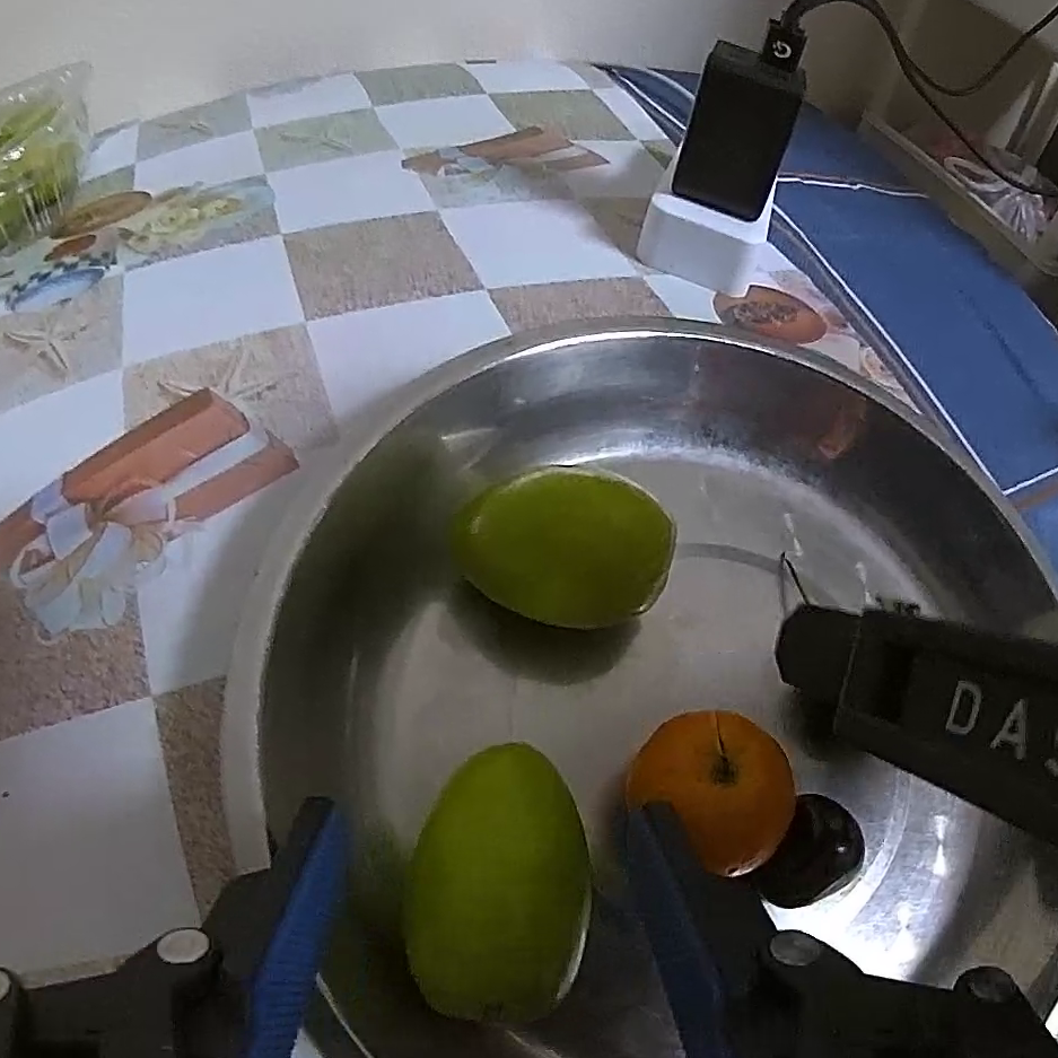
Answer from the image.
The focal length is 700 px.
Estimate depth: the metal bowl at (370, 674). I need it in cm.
16.1 centimeters
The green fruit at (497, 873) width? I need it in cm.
3.4 centimeters
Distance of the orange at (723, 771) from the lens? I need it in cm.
13.1 centimeters
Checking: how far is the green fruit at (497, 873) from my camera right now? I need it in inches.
4.6 inches
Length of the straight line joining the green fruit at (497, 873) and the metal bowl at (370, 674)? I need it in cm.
6.2 centimeters
